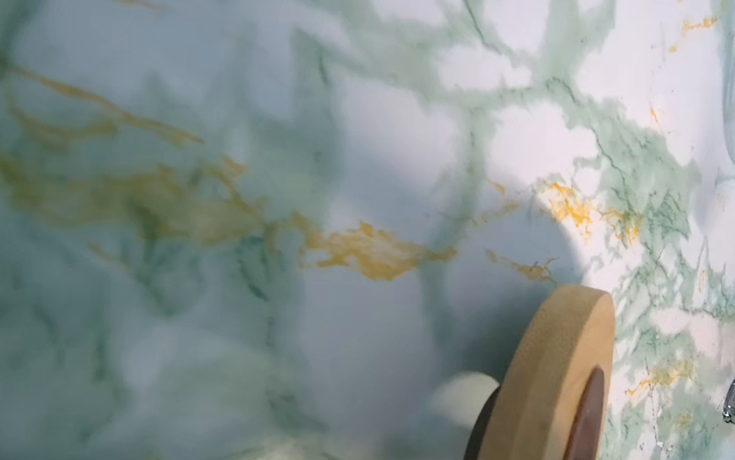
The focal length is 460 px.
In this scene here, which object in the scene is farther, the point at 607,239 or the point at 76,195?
the point at 607,239

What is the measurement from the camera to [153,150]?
8.5 centimetres

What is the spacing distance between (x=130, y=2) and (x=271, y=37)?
1.9 centimetres

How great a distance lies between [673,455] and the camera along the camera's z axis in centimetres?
22.4

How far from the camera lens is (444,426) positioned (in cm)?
12.7

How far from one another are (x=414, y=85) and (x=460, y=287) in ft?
0.161

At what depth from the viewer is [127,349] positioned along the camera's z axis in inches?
3.50

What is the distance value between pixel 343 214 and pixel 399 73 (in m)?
0.030

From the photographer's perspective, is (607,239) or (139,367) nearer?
(139,367)

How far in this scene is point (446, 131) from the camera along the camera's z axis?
11.0 cm

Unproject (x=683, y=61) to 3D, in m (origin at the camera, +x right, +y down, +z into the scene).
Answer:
(0.122, -0.063, 0.155)

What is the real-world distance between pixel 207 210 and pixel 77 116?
2.0 cm

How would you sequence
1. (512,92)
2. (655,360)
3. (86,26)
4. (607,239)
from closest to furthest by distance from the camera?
(86,26), (512,92), (607,239), (655,360)

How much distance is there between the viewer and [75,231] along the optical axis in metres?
0.083

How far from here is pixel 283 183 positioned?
0.095 metres

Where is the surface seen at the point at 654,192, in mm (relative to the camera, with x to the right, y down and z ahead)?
(114, -15, 161)

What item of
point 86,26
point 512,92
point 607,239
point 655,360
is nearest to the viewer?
point 86,26

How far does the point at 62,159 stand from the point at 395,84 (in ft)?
0.182

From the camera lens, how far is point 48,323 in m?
0.084

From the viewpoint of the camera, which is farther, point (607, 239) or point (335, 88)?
point (607, 239)

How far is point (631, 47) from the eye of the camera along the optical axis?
138 mm

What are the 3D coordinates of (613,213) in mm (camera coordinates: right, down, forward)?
(89, -6, 149)
